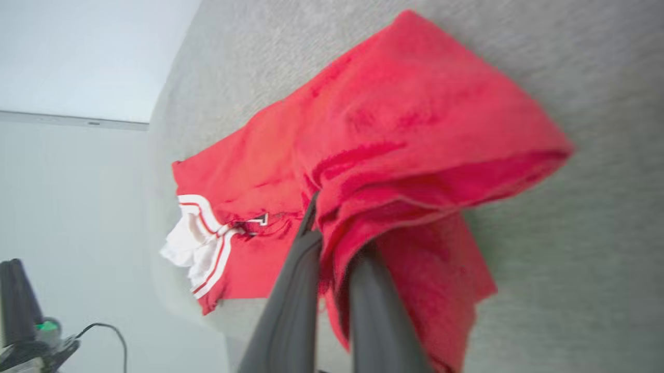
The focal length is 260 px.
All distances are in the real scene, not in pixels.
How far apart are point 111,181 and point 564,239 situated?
3.818 ft

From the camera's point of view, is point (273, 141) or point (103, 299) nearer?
point (273, 141)

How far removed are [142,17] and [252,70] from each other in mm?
544

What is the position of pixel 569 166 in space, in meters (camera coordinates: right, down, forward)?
(0.092, -0.006, 0.093)

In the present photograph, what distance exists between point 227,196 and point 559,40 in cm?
26.2

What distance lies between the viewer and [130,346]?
2.530 feet

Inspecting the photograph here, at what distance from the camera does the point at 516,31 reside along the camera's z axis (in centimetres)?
10.0

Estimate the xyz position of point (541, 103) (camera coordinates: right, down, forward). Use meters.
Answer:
(0.084, -0.031, 0.097)

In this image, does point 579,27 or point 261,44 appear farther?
point 261,44

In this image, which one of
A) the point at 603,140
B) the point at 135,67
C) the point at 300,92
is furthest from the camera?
the point at 135,67

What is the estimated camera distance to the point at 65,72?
25.83 inches

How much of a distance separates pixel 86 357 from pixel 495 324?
1082mm

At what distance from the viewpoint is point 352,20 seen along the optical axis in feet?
0.51

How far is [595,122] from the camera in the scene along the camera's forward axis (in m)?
0.09

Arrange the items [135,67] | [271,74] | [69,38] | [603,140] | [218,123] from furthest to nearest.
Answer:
1. [135,67]
2. [69,38]
3. [218,123]
4. [271,74]
5. [603,140]

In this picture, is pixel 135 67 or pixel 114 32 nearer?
pixel 114 32

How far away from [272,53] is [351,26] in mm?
91

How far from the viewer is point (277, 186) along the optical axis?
0.20 meters

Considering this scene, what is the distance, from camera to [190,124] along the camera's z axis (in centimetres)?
38.5

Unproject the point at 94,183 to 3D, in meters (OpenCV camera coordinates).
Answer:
(-0.809, 0.007, 0.837)

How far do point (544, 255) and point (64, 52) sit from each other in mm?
975

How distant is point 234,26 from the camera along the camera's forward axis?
0.903ft

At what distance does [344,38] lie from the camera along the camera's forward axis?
159 millimetres
